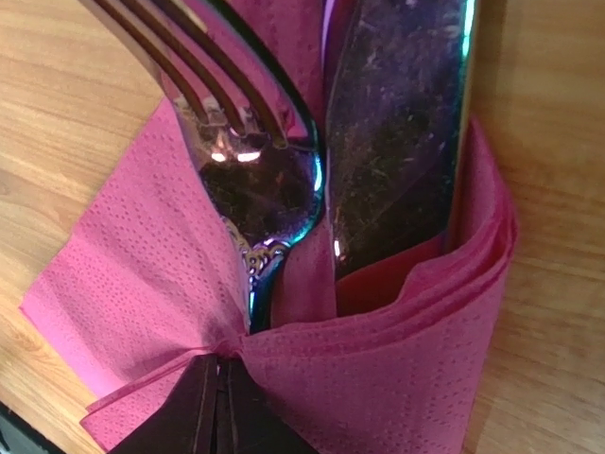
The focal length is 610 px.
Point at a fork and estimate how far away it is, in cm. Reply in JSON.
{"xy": [248, 159], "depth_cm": 9.2}
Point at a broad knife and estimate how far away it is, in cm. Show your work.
Position in the image: (401, 116)
Opposite edges: (327, 108), (463, 124)
Size in the image = √((463 − 327)² + (124 − 108)²) = 137 px
Actual size ≈ 1.7 cm
Distance = focal length × actual size / size in the image = 610 × 1.7 / 137 = 7.6 cm
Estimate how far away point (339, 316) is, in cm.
10.1
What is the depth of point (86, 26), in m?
0.102
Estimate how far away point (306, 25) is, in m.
0.074
